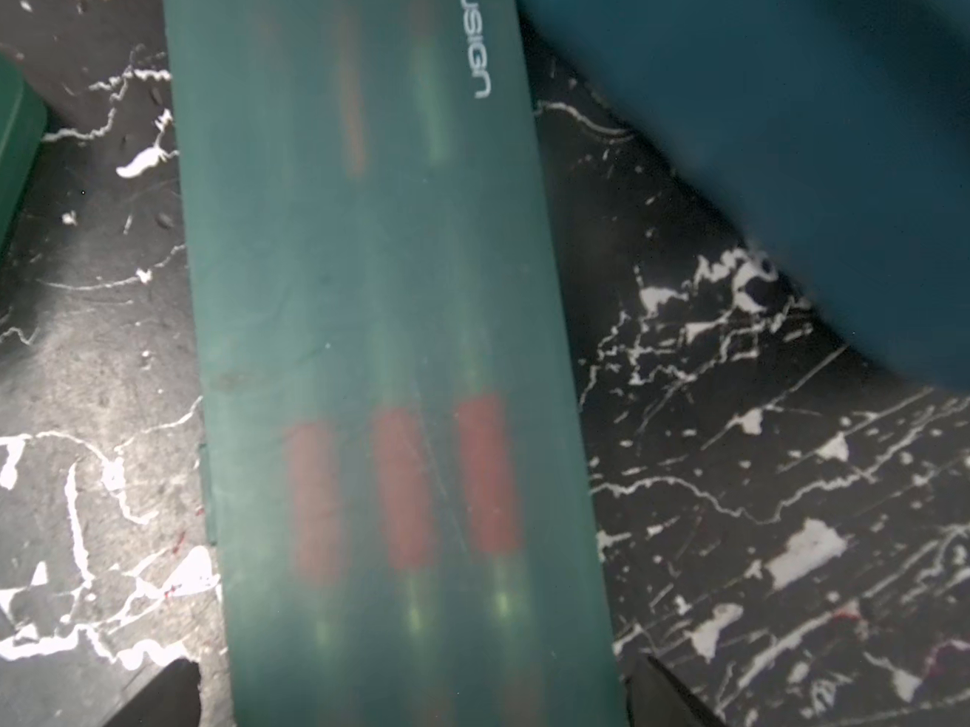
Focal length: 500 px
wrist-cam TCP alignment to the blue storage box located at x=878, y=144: right 2.8 in, then up 3.4 in
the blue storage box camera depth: 3.0 in
